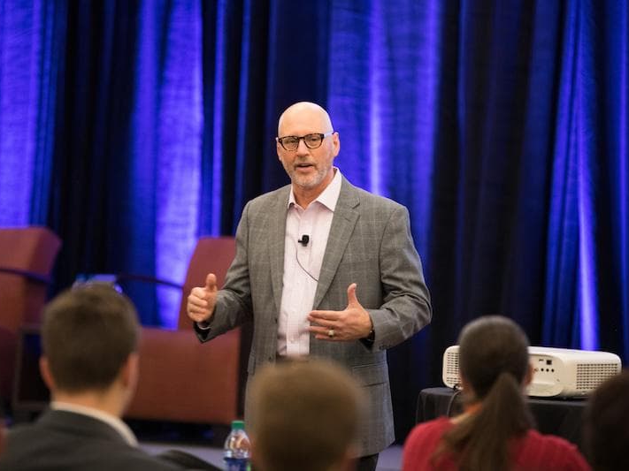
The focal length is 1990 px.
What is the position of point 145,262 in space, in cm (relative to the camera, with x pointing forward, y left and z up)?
(1217, 103, -16)

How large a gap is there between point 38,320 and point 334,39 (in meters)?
2.30

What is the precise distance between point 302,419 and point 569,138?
7.47 metres

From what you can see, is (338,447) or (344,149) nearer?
(338,447)

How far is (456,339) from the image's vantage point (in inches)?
398

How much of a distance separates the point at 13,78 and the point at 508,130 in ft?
13.4

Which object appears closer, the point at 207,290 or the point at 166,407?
the point at 207,290

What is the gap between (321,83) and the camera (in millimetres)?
11133

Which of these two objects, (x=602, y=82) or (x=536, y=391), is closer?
(x=536, y=391)

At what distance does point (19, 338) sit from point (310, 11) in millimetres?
2463

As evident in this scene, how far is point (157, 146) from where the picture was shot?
12.3 metres

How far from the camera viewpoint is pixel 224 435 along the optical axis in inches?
402

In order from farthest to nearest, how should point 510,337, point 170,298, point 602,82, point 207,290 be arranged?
point 170,298, point 602,82, point 207,290, point 510,337

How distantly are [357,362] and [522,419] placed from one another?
1939 mm

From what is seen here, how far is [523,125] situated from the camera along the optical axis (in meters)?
9.74

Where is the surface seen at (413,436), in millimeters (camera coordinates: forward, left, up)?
(3866, -193, -392)

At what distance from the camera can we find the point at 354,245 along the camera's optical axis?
18.6ft

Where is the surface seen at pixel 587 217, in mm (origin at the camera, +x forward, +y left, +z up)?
(9555, -1315, 85)

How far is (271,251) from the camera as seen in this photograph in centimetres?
579

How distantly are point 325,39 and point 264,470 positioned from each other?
8840 mm

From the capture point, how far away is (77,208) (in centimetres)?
1223

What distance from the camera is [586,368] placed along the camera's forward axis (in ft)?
18.8

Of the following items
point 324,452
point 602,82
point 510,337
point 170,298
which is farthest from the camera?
point 170,298
